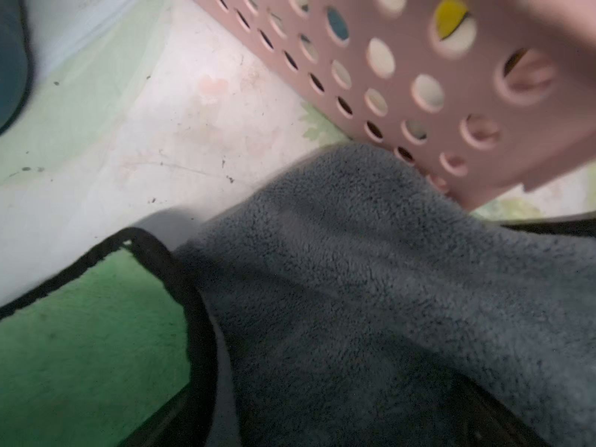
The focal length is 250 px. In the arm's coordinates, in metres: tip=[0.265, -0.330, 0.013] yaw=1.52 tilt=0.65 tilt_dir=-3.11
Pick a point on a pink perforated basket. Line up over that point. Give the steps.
Pink perforated basket: pixel (497, 104)
Spot straight below the gripper: (329, 380)
Gap right in the picture ≈ 0.039 m
Gap up in the picture ≈ 0.068 m
Picture right, in the arm's axes = (cos(yaw), sin(yaw)) = (cos(1.52), sin(1.52)) = (0.051, 0.999)
Picture up, in the arm's axes = (-sin(yaw), cos(yaw)) = (-0.999, 0.051)
Move = gap right × picture right + gap up × picture up = 0.039 × (0.051, 0.999) + 0.068 × (-0.999, 0.051) = (-0.066, 0.042) m
Goal = tip + move = (0.265, -0.330) + (-0.066, 0.042) = (0.199, -0.288) m
Length of the move = √((-0.066)² + 0.042²) = 0.078 m
Already lined up (within 0.02 m)? 0.078 ≥ 0.02, so no
